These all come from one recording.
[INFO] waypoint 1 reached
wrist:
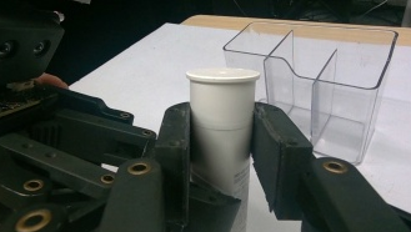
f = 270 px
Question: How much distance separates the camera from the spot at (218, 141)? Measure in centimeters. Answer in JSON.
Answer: {"estimate_cm": 9.0}

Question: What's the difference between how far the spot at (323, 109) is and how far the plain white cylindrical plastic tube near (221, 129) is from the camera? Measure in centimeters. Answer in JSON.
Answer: {"estimate_cm": 13.3}

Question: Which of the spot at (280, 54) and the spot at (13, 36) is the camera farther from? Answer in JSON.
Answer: {"estimate": "spot at (280, 54)"}

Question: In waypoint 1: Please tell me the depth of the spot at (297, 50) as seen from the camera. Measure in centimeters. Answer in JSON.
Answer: {"estimate_cm": 26.9}

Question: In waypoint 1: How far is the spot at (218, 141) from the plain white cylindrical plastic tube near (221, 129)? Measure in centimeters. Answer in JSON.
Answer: {"estimate_cm": 0.5}

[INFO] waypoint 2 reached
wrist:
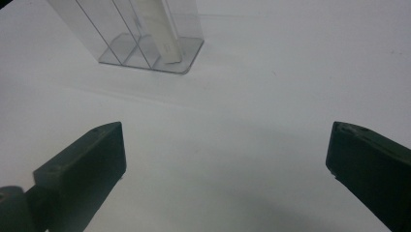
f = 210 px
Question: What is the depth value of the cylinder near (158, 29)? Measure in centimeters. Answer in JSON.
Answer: {"estimate_cm": 17.5}

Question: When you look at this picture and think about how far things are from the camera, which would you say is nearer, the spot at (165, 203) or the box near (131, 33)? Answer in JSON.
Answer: {"estimate": "spot at (165, 203)"}

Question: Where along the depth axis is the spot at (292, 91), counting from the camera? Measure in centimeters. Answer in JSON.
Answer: {"estimate_cm": 18.3}

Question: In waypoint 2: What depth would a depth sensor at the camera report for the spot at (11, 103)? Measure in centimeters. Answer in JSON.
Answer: {"estimate_cm": 25.1}

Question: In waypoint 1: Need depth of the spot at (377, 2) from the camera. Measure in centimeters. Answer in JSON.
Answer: {"estimate_cm": 171.2}

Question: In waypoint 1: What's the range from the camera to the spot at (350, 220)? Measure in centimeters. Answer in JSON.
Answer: {"estimate_cm": 5.3}

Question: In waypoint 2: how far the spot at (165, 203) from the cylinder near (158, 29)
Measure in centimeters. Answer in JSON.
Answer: {"estimate_cm": 13.8}

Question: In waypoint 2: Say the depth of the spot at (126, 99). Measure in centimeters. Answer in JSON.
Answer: {"estimate_cm": 21.7}

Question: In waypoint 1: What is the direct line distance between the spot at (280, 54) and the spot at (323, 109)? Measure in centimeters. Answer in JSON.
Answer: {"estimate_cm": 6.4}

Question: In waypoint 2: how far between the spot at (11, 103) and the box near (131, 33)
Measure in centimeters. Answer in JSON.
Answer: {"estimate_cm": 18.6}

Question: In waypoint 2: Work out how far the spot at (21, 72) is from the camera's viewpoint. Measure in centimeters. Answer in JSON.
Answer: {"estimate_cm": 28.5}

